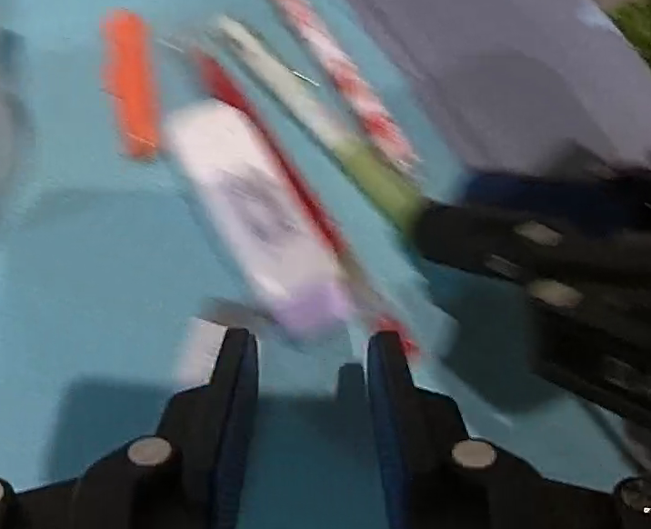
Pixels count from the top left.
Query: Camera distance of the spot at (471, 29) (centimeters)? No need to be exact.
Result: 23 cm
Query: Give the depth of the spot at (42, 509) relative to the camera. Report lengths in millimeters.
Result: 68 mm
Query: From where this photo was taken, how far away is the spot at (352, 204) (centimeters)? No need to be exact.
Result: 18 cm
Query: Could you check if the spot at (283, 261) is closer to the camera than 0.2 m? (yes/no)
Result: yes
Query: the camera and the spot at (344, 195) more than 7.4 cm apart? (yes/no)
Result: yes
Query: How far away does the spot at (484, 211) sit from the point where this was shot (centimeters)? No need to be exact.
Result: 14 cm
